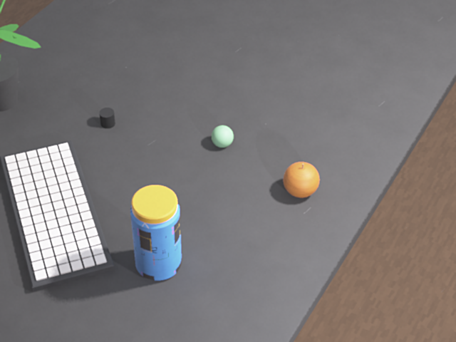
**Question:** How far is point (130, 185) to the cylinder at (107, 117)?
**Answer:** 0.5 feet

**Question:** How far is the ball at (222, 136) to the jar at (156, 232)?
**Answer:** 1.1 feet

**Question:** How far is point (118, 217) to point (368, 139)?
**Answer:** 1.6 feet

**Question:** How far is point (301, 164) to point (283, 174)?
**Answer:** 0.2 feet

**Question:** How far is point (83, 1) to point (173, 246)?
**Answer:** 2.5 feet

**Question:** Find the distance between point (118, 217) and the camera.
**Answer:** 4.8 feet

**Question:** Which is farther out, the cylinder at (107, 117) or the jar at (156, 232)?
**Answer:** the cylinder

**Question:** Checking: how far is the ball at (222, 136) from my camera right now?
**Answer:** 5.1 feet

